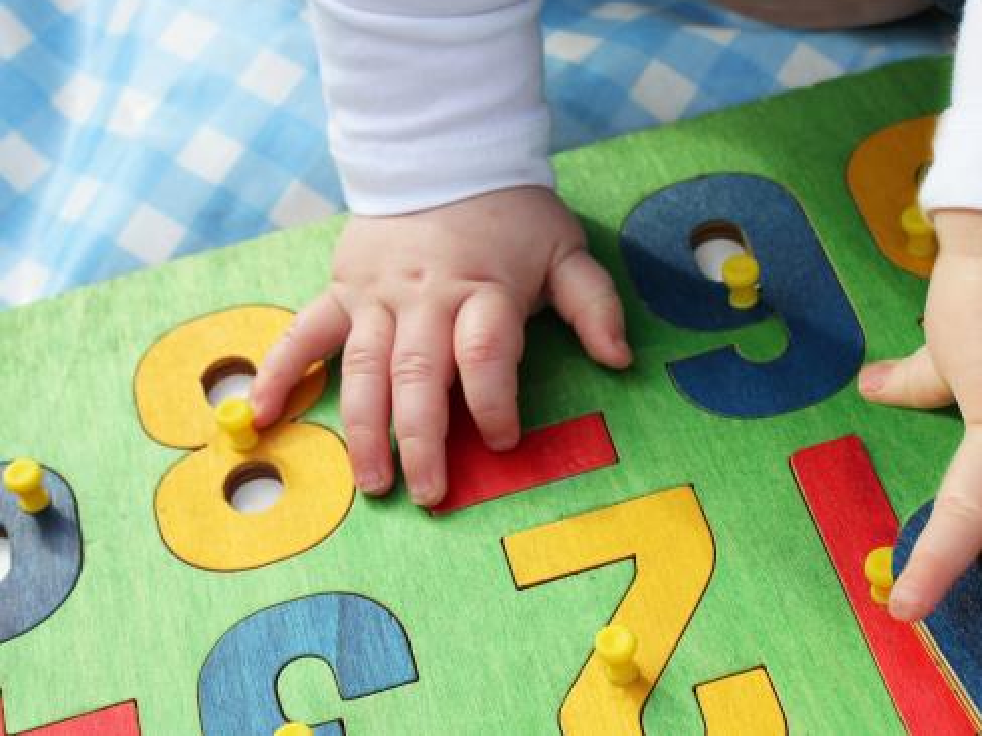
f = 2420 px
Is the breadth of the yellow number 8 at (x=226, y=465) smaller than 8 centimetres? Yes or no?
Yes
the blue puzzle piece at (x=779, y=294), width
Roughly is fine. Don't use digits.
Four centimetres
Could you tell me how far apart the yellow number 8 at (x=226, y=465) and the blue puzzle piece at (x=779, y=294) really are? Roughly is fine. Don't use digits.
Thirteen centimetres
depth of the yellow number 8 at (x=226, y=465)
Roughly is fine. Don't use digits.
Fifty-two centimetres
